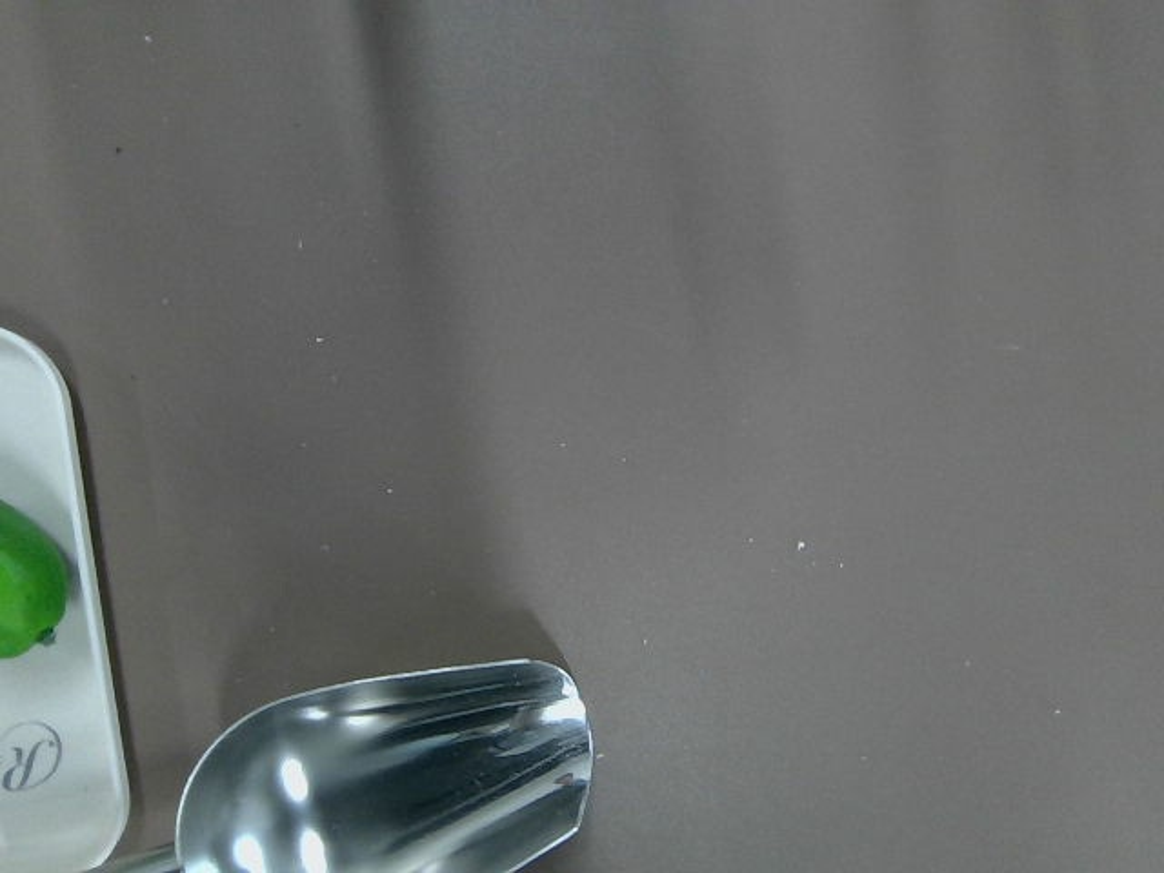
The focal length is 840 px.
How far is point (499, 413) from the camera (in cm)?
32.4
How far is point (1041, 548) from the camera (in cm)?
32.3
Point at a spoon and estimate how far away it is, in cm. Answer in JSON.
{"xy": [455, 768], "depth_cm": 32.0}
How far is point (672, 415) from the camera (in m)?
0.32
